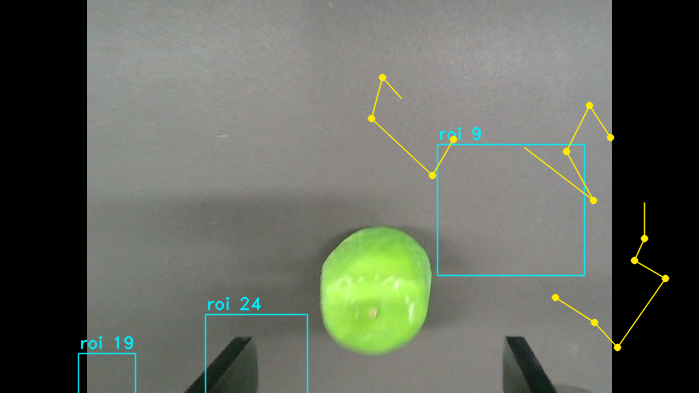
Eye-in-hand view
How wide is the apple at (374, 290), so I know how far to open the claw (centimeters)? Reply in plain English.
Something like 6.4 cm.
